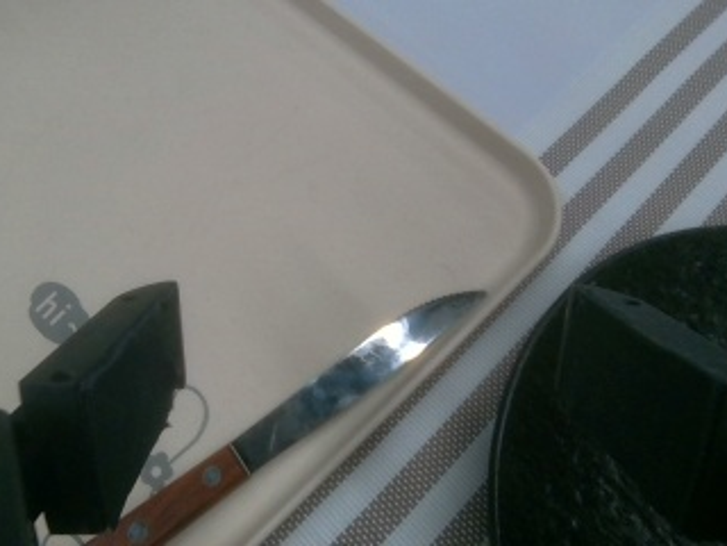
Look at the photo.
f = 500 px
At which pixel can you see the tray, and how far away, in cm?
[126, 146], 21.1 cm
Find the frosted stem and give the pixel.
No frosted stem in this image.
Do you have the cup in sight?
No.
